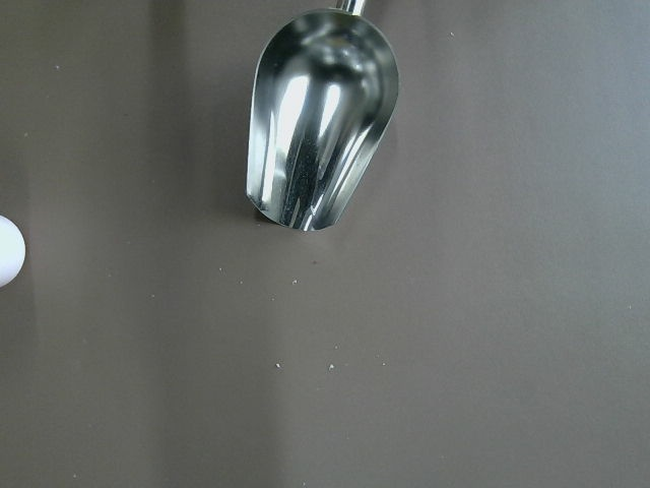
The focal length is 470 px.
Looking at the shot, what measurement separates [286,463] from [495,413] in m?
0.156

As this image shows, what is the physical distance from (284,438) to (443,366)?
0.418ft

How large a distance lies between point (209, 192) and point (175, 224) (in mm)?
35

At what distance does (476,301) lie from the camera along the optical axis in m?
0.345

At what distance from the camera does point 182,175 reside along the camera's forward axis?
353mm

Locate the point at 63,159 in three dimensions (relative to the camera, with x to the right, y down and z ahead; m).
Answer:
(-0.199, -0.063, 0.356)

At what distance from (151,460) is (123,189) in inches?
7.94

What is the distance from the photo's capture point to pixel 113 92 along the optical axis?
1.170ft

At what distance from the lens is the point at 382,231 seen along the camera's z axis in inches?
13.71

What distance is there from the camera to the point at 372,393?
13.55 inches

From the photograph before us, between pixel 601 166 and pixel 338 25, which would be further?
pixel 601 166

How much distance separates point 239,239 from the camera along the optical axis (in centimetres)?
35.0

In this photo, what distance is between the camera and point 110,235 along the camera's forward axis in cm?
35.3

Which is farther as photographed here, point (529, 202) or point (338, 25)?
point (529, 202)

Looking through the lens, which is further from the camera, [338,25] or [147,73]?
[147,73]

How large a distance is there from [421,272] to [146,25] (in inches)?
11.03

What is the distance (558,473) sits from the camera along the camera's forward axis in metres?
0.339

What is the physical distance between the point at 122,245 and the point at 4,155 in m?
0.115

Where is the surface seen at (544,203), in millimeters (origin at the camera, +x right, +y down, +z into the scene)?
(161, -28, 346)

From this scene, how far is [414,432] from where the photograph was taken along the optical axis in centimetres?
34.2

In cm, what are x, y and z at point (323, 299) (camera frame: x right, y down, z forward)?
(-0.2, 4.2, 34.8)
